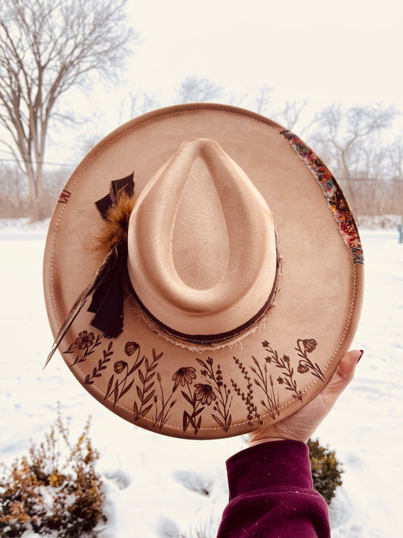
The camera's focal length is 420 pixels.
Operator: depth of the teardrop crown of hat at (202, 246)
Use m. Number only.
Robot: 0.45
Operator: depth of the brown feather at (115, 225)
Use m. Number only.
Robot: 0.50
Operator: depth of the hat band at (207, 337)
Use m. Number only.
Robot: 0.46
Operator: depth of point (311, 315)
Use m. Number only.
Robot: 0.52
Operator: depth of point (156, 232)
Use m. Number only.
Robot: 0.44
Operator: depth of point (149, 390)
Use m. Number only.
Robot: 0.48
